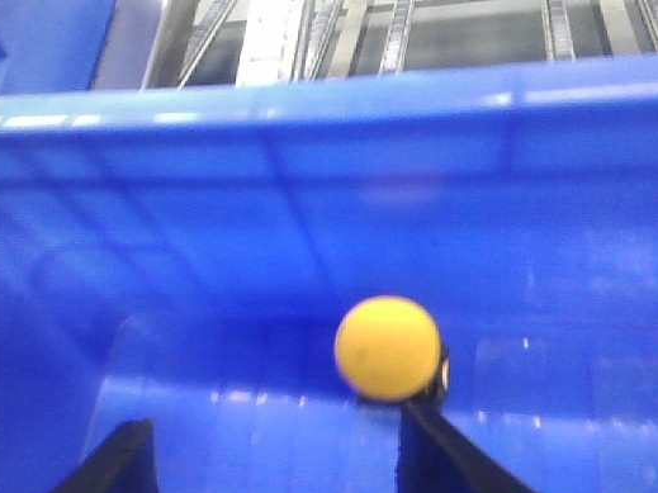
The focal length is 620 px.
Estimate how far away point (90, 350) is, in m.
0.317
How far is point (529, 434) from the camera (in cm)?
26.3
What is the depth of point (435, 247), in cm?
22.3
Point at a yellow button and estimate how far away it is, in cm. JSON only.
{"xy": [387, 339], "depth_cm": 21.9}
